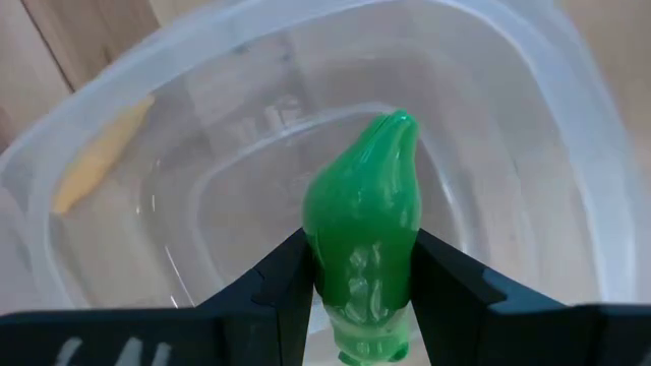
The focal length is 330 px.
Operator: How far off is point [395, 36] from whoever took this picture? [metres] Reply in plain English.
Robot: The distance between the lens and point [395, 36] is 0.114 metres.
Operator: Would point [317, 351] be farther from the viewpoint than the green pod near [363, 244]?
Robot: Yes
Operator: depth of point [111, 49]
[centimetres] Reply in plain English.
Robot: Along the camera's viewing axis, point [111, 49] is 11.4 centimetres out.
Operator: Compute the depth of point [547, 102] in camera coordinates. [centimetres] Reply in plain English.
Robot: The camera is separated from point [547, 102] by 12.2 centimetres.
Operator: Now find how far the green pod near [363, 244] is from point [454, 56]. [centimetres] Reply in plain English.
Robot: The distance from point [454, 56] to the green pod near [363, 244] is 7.7 centimetres.
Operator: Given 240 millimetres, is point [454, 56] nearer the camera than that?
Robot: Yes
